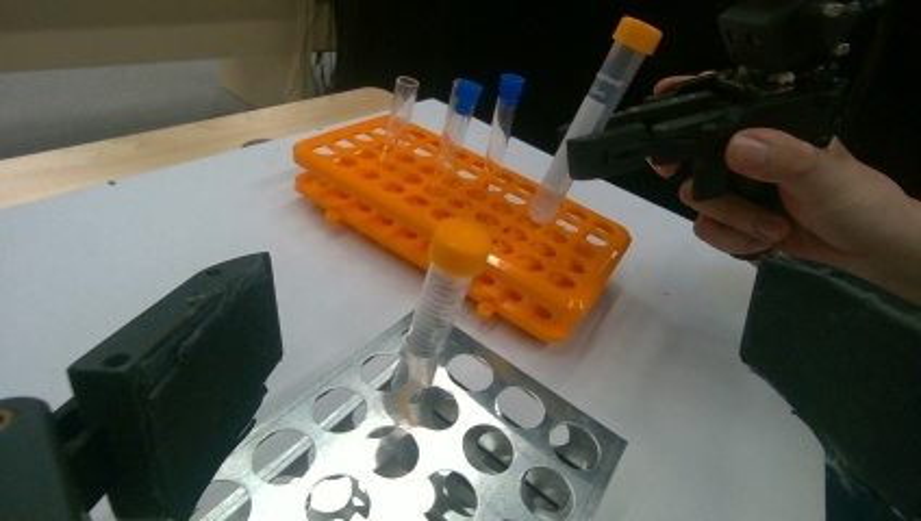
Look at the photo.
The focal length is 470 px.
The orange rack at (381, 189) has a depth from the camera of 0.33 m.
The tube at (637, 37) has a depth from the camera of 0.23 m.
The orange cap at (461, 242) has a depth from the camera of 0.16 m.
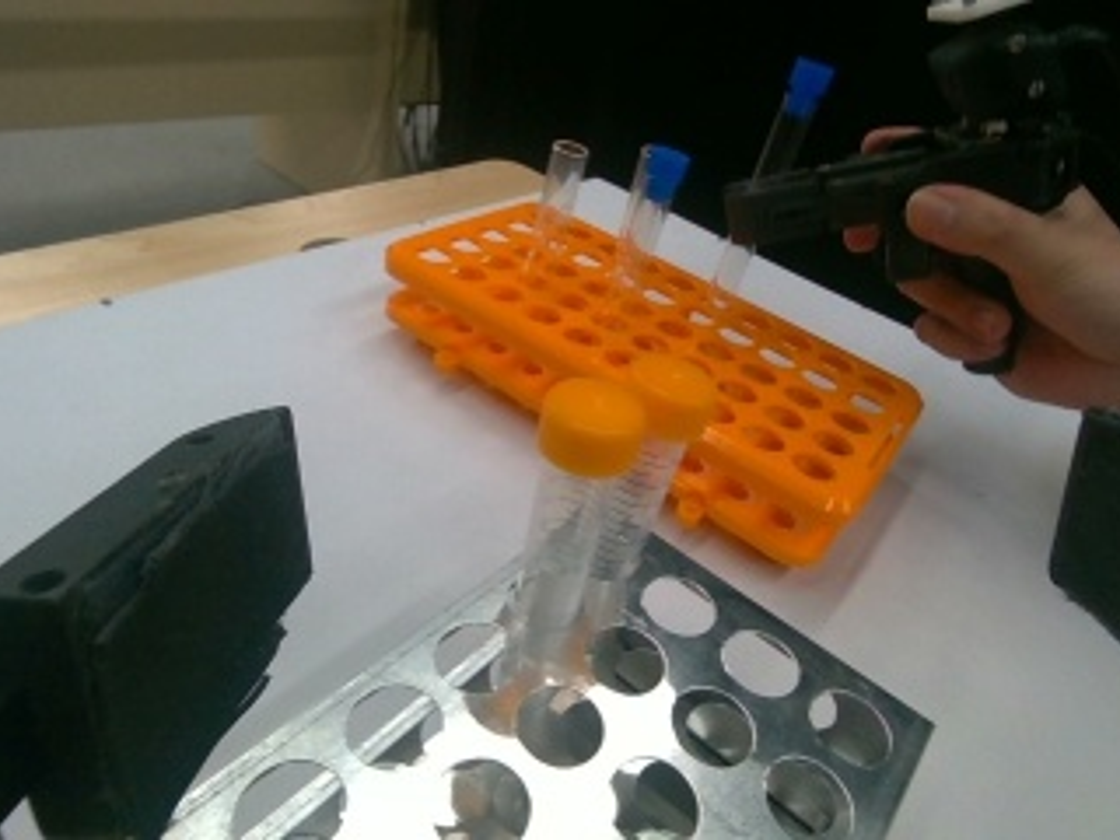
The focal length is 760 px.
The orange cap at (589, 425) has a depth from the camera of 0.15 m.
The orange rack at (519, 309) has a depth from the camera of 0.34 m.
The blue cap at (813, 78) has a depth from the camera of 0.31 m.
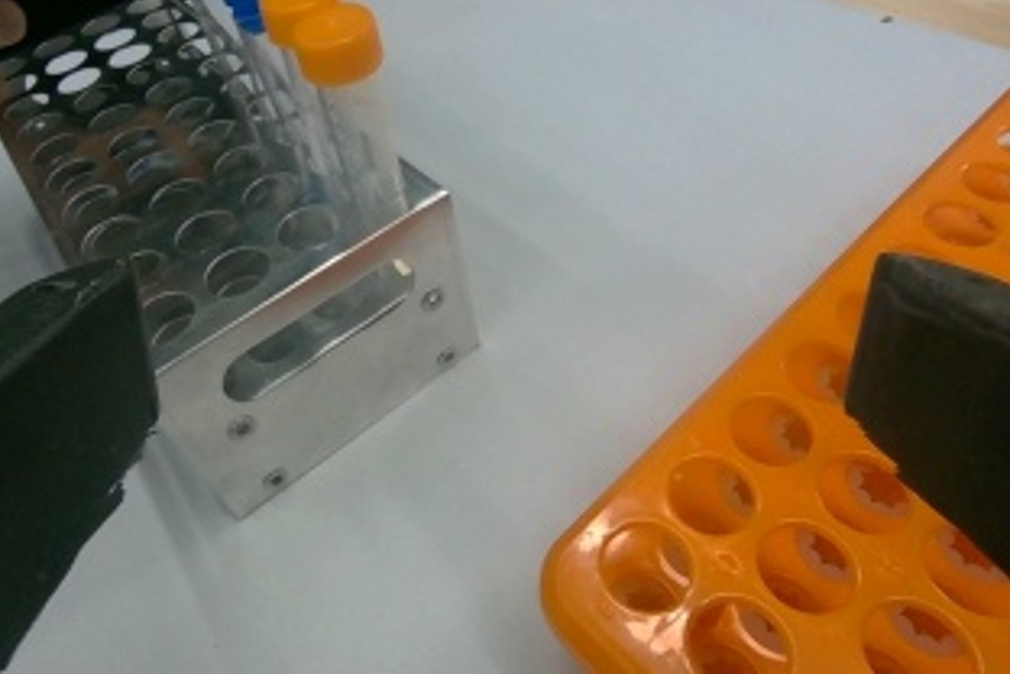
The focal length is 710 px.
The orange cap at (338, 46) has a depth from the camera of 0.16 m.
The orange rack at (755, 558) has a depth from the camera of 0.15 m.
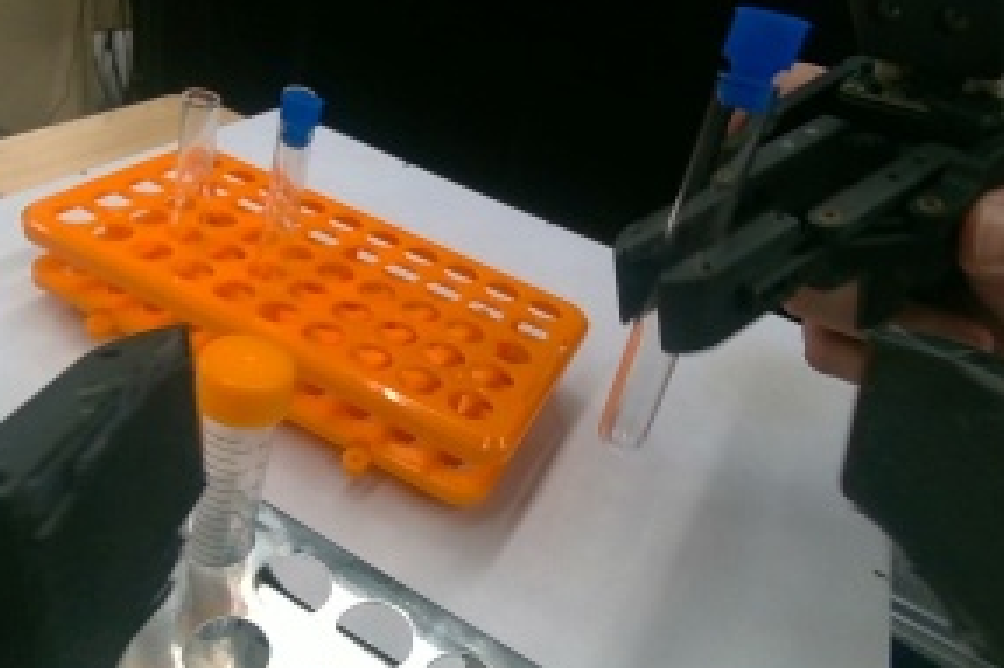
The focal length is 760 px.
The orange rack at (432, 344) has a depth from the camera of 0.32 m.
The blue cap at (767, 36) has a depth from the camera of 0.16 m.
